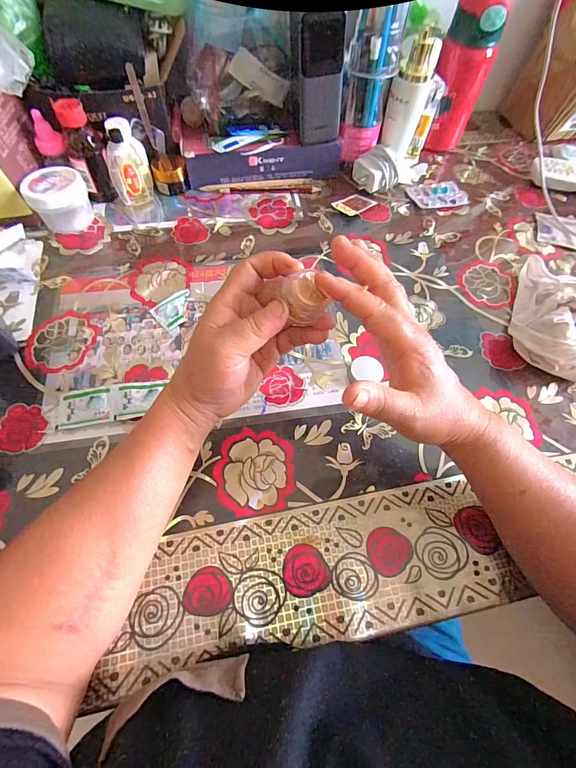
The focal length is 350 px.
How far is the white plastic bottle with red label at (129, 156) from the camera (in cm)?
45.1
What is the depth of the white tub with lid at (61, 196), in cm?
43.9
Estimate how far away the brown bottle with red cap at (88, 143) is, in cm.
43.8
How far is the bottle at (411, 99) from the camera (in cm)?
48.5
